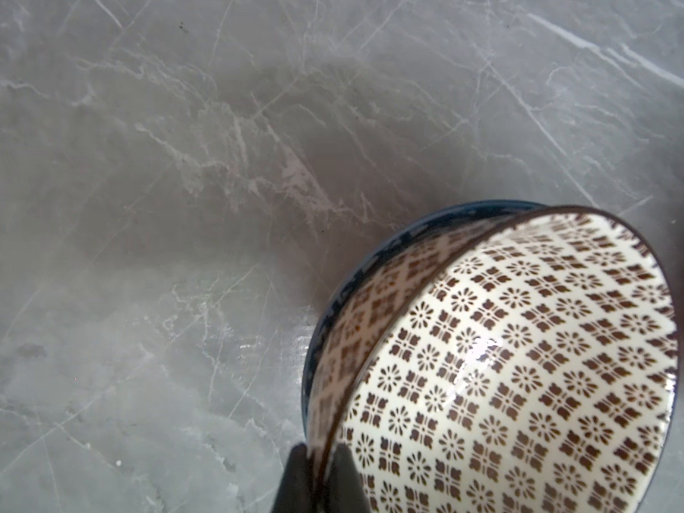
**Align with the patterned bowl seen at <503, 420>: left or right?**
right

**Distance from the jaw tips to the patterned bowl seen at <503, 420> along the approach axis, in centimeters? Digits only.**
4.7

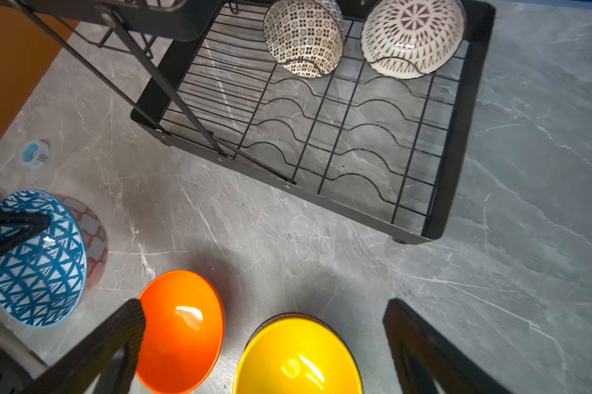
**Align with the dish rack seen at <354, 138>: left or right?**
right

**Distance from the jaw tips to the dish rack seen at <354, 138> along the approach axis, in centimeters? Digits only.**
25.8

